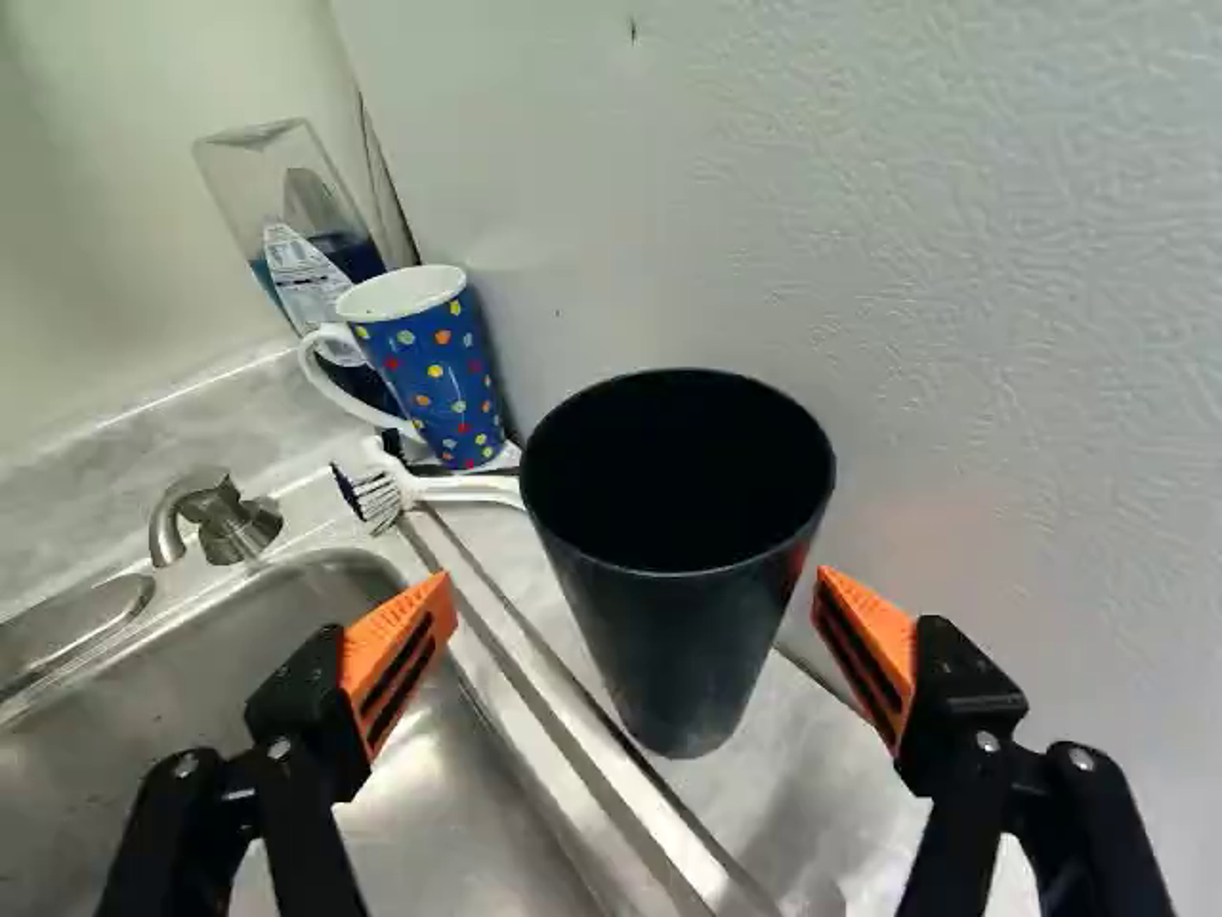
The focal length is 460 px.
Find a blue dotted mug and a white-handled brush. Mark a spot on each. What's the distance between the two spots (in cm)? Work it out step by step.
Blue dotted mug: pixel (409, 319), depth ≈ 29.0 cm
White-handled brush: pixel (384, 488), depth ≈ 32.8 cm
Gap across the image ≈ 11.4 cm
Depth gap = 32.8 − 29.0 = 3.8 cm
Straight-line distance = √(gap across the image² + depth gap²) = √(11.4² + 3.8²) = 12.0 cm
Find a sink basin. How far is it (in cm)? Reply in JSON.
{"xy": [443, 830], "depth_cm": 21.9}
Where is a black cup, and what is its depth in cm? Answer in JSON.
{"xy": [676, 486], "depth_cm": 18.9}
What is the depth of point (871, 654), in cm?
13.5
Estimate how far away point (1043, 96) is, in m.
0.086
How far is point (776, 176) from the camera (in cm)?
13.3
